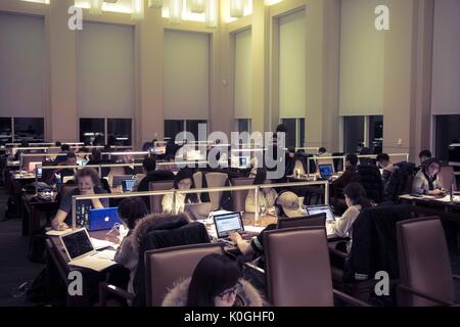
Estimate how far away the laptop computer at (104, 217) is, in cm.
442.6
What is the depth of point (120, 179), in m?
7.098
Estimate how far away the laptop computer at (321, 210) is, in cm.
484.2
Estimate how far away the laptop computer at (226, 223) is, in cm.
430.1
